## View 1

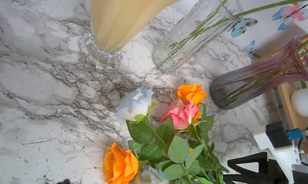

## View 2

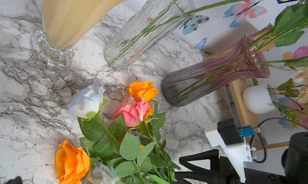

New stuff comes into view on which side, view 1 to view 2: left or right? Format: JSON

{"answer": "right"}

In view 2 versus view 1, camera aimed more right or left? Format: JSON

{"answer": "right"}

